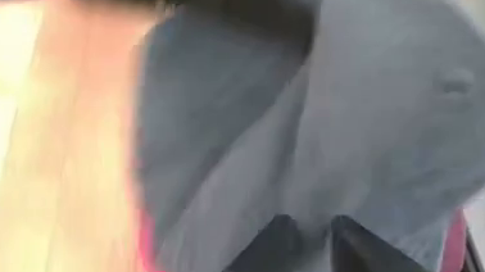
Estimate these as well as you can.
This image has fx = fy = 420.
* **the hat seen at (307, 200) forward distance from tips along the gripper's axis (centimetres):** 0.8
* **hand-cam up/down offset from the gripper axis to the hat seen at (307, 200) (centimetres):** up 0.9
